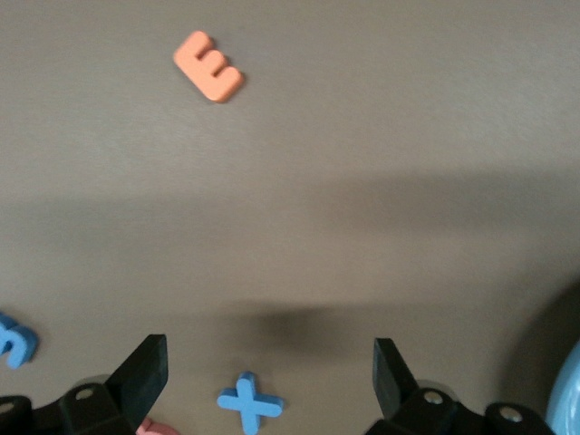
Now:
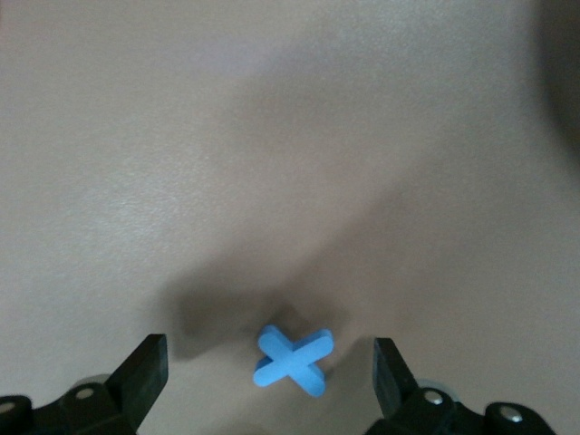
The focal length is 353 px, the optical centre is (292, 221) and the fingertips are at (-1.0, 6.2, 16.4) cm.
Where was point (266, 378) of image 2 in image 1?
[226, 403]
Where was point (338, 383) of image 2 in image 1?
out of view
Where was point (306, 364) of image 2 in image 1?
[256, 414]
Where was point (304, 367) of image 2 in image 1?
[254, 415]
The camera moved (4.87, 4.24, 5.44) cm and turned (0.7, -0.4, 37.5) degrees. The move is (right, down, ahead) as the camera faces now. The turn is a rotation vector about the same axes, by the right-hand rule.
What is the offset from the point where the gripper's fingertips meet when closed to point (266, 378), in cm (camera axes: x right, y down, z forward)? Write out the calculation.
In image 1: (226, 403)
Lens distortion: small
Without the rotation = (226, 403) rotated by (-0.7, 0.4, -37.5) degrees = (354, 410)
Disparity in x = 354 - 266 = 88 px
Pixels from centre = 354 - 292 = 62 px
Depth = (focal length · move right - pixels from centre · move ahead) / disparity = (353 · 4.87 - 62 · 5.44) / 88 = (1719.11 - 337.28) / 88 = 1381.83 / 88 = 15.7 cm
Right of the camera = (x - centre x) · depth / focal length = (266 - 292) · 15.7 / 353 = -1.2 cm
Down from the camera = (y - centre y) · depth / focal length = (378 - 221) · 15.7 / 353 = 7.0 cm
From the fingertips = (right, down, depth) - fingertips = (-1.2, 7.0, 15.7) - (-1.0, 6.2, 16.4) = (-0.2, 0.8, -0.7) cm
Between the fingers? yes
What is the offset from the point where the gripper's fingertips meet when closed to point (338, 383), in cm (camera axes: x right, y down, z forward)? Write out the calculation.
In image 1: out of view, so can't triangulate
Depth ≈ 16.1 cm
Right of the camera = (x - centre x) · depth / focal length = (338 - 292) · 16.1 / 353 = 2.1 cm
Down from the camera = (y - centre y) · depth / focal length = (383 - 221) · 16.1 / 353 = 7.4 cm
From the fingertips = (right, down, depth) - fingertips = (2.1, 7.4, 16.1) - (-1.0, 6.2, 16.4) = (3.1, 1.2, -0.3) cm
Between the fingers? maybe
